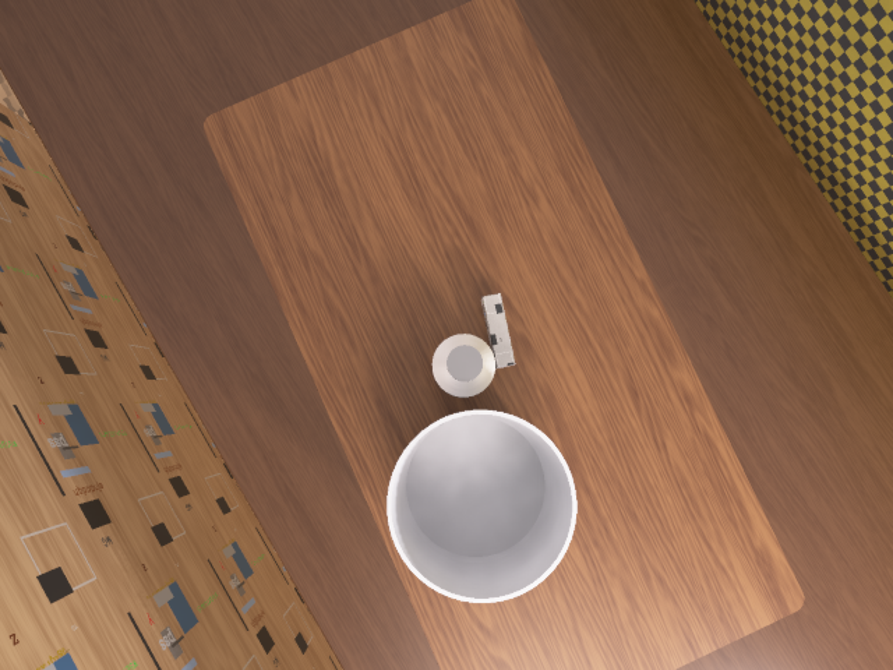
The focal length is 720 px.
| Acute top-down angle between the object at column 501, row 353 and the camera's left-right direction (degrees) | 79 |
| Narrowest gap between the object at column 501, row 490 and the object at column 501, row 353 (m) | 0.043 |
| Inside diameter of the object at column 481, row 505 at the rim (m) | 0.144 |
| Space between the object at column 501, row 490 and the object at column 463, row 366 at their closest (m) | 0.012 |
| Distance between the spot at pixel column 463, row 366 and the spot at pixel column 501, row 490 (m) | 0.170 |
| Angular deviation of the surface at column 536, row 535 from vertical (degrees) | 4 |
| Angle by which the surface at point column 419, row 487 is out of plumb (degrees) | 90 |
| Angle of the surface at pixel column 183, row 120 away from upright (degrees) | 90 |
